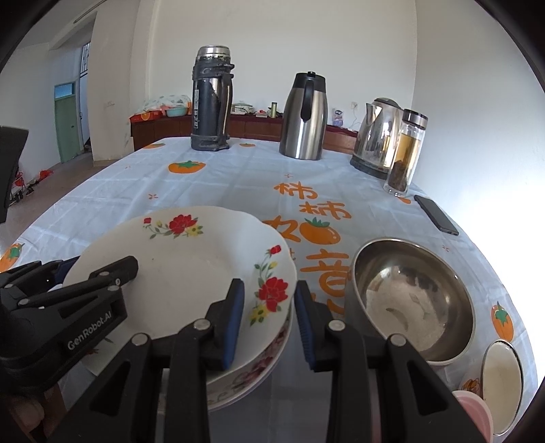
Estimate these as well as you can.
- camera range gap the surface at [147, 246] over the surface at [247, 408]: 0.065 metres.
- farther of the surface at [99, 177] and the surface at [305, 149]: The surface at [305, 149].
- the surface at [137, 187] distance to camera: 0.342 metres.
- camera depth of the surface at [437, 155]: 1.503 metres.
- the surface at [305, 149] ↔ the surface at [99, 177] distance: 0.564 metres.
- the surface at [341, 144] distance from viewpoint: 2.009 metres.
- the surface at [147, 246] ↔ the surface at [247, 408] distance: 0.155 metres.
